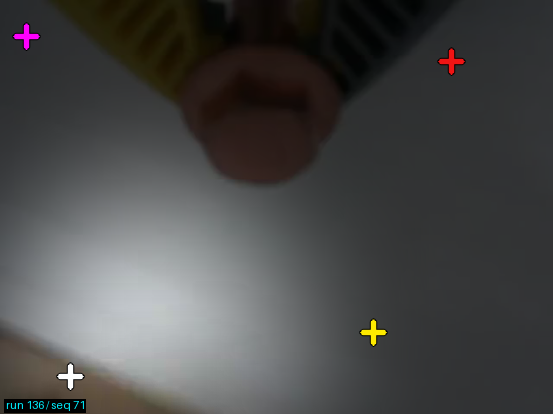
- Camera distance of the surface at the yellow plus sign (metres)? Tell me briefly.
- Looks like 0.360m.
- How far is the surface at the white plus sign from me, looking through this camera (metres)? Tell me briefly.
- Its depth is about 0.290m.
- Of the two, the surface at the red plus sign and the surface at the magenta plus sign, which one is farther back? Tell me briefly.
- The surface at the red plus sign is further away.
